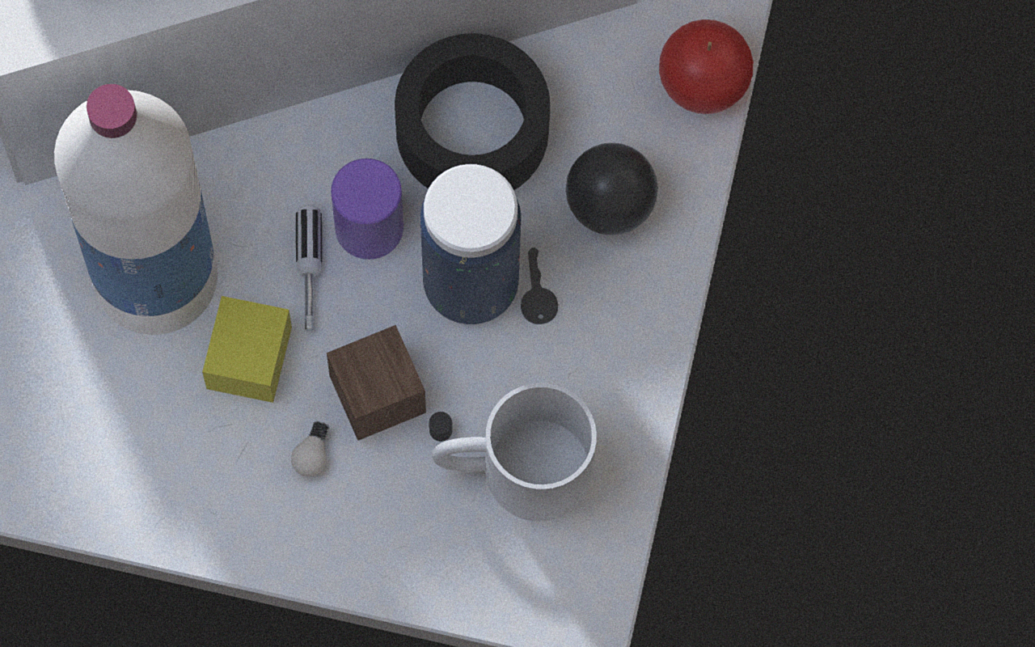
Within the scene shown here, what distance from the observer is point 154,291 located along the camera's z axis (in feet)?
7.48

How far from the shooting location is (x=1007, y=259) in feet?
10.27

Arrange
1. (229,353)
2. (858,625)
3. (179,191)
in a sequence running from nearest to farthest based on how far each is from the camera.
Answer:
1. (179,191)
2. (229,353)
3. (858,625)

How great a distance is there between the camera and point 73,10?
223.5 cm

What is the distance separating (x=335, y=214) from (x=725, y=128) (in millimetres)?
296

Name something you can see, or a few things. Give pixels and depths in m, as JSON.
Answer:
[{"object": "bulb", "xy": [311, 451], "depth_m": 2.313}, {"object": "mug", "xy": [531, 452], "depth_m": 2.336}]

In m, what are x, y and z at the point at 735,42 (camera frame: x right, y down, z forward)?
(0.154, -0.199, 2.381)

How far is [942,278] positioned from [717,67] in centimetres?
80.5

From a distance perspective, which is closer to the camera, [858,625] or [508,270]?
[508,270]

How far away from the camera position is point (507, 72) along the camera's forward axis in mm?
2390

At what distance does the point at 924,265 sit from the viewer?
123.10 inches

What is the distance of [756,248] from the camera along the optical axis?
10.269 feet

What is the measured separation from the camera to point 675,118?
2.42 meters

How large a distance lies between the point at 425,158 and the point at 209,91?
0.518ft

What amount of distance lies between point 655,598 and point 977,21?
648mm

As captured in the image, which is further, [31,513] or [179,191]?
[31,513]

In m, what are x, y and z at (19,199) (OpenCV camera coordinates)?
(-0.355, -0.088, 2.396)

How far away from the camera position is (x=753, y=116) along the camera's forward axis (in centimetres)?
317.3
